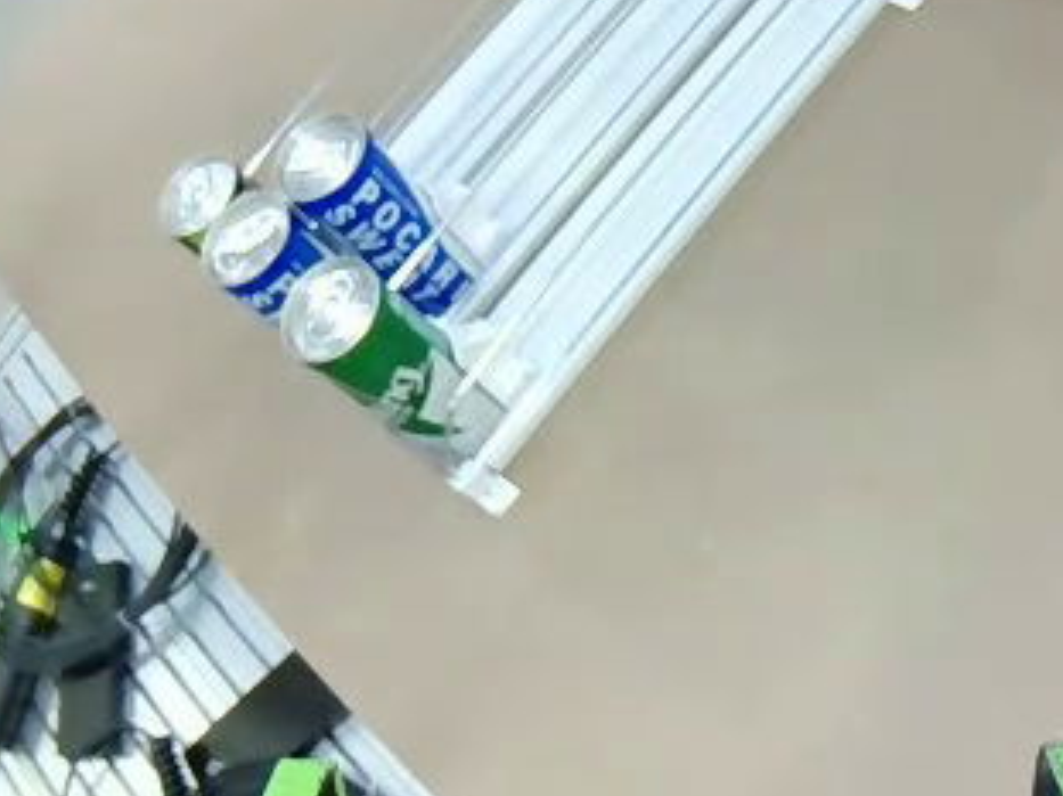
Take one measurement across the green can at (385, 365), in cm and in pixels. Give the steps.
Actual size ≈ 4.7 cm
Edges: (357, 398), (425, 321)
Size in the image = √((425 − 357)² + (398 − 321)²) = 103 px
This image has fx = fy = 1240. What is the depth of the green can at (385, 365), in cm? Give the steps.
Distance from the camera = focal length × actual size ÷ size in the image = 1240 × 4.7 ÷ 103 = 56.6 cm
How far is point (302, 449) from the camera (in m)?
0.69
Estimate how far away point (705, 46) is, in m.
0.70
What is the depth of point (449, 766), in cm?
58.4
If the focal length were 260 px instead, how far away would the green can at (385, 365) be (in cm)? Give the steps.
Distance from the camera = focal length × actual size ÷ size in the image = 260 × 4.7 ÷ 103 = 11.9 cm
